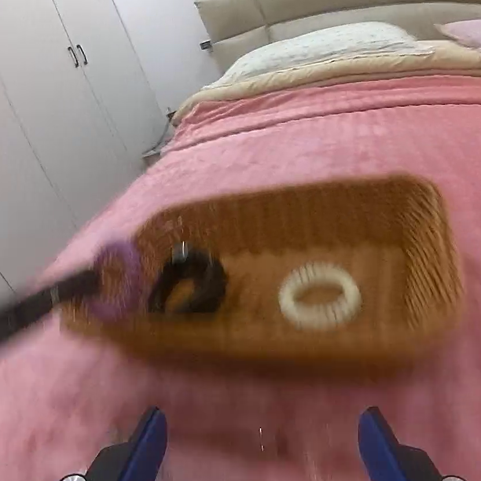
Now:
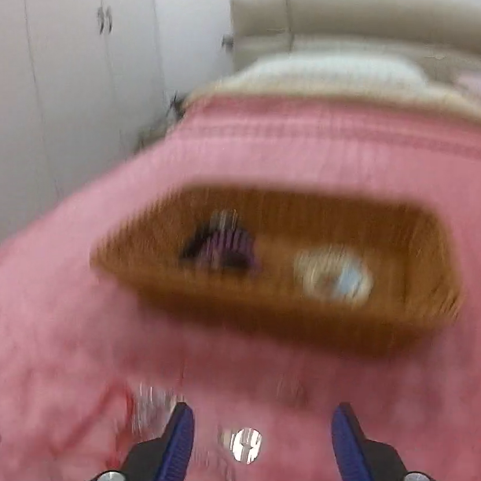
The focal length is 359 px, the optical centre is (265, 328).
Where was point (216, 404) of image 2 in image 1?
[195, 465]
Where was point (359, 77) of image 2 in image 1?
[342, 49]
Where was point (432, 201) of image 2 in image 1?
[438, 165]
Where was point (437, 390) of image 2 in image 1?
[451, 414]
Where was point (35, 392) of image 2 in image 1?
[37, 459]
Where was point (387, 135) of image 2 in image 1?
[383, 102]
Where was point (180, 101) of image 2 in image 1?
[176, 113]
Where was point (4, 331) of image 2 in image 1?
[11, 398]
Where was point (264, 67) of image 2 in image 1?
[246, 61]
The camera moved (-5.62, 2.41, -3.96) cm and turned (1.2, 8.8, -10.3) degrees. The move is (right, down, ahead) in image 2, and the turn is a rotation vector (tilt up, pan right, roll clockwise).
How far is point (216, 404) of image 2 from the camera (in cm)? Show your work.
Same point in image 1: (195, 465)
Lens distortion: too large to triangulate
Depth ≈ 23.8 cm
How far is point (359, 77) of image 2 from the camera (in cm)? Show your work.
Same point in image 1: (342, 49)
Lens distortion: too large to triangulate
Depth ≈ 91.9 cm
